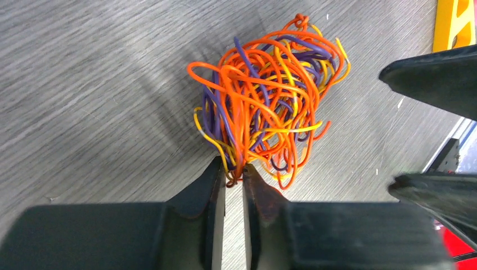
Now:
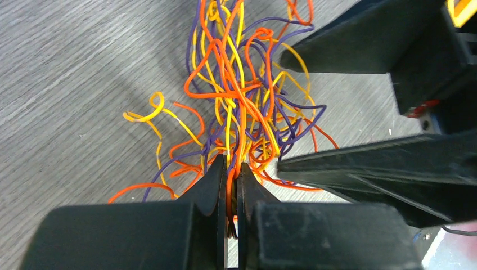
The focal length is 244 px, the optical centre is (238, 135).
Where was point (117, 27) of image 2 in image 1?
[111, 65]
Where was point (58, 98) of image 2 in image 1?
[23, 155]
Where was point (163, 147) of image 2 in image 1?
hidden
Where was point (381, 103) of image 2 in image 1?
[374, 145]
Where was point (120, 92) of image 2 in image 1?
[107, 145]
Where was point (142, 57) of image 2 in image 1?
[139, 102]
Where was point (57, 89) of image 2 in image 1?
[23, 143]
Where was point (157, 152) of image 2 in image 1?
hidden
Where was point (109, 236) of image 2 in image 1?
on the gripper
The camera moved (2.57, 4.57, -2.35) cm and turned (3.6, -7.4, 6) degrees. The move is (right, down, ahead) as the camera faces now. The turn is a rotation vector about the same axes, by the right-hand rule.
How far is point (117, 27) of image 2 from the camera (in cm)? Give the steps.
Same point in image 1: (111, 65)
Lens distortion: small
Without the rotation = (111, 65) rotated by (-3.6, 7.4, -6) degrees = (145, 96)
Shift in y = 96 - 27 = 69 px
Pixels from centre = 96 - 135 = -39 px
Depth = (focal length * move down - pixels from centre * move ahead) / shift = (244 * 4.57 - (-39) * (-2.35)) / 69 = (1115.08 - 91.65) / 69 = 1023.43 / 69 = 14.8 cm
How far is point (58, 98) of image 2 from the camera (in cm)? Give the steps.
Same point in image 1: (23, 155)
Lens distortion: small
Without the rotation = (23, 155) rotated by (-3.6, 7.4, -6) degrees = (75, 187)
Shift in y = 187 - 98 = 89 px
Pixels from centre = 187 - 135 = 52 px
Depth = (focal length * move down - pixels from centre * move ahead) / shift = (244 * 4.57 - 52 * (-2.35)) / 89 = (1115.08 - (-122.2)) / 89 = 1237.28 / 89 = 13.9 cm
